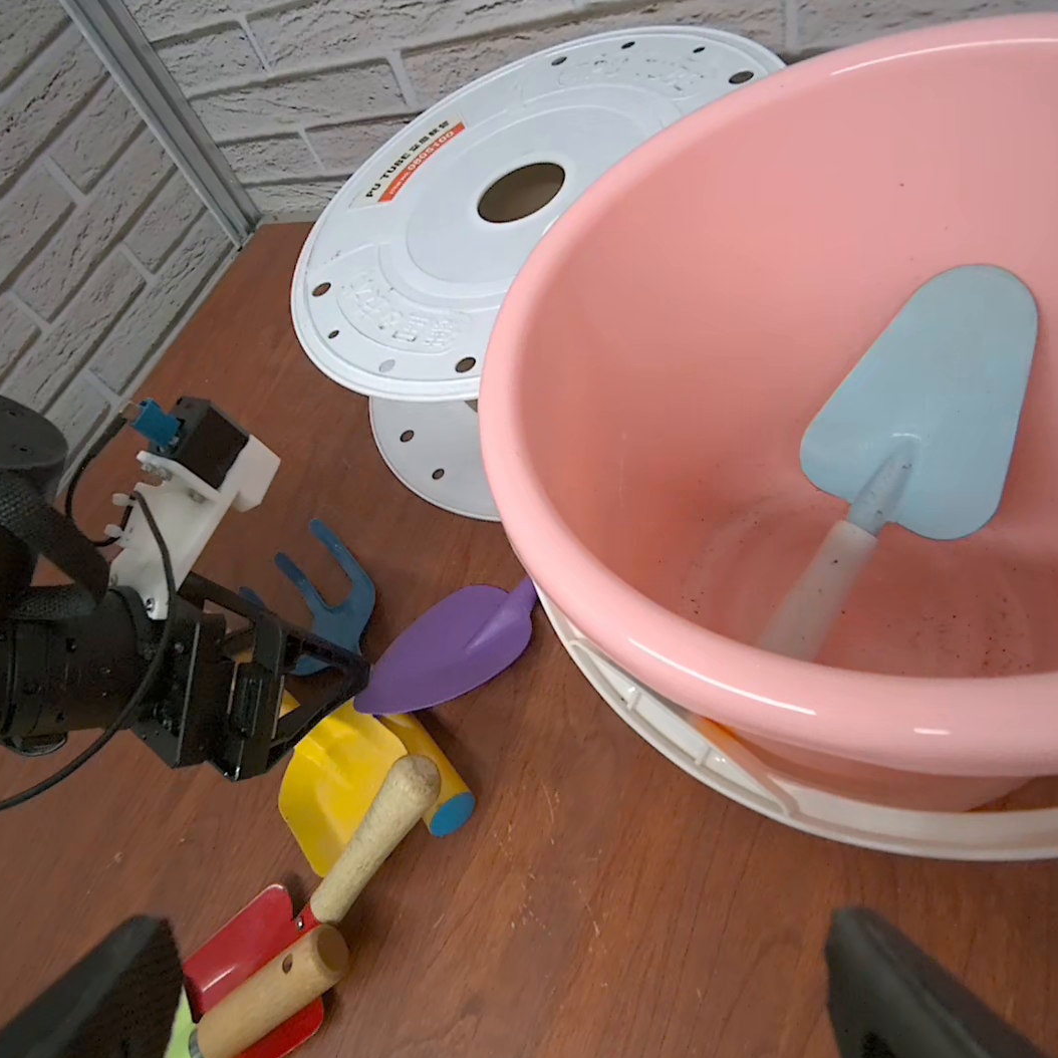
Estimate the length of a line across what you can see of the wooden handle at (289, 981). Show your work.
Real span: about 8.9 cm
Edges: (190, 1056), (344, 941)
Span in pixels = sqrt((344 - 190)^2 + (1056 - 941)^2) = 192 px
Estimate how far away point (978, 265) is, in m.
0.225
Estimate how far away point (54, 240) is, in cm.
65.8
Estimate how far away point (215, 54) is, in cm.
64.8
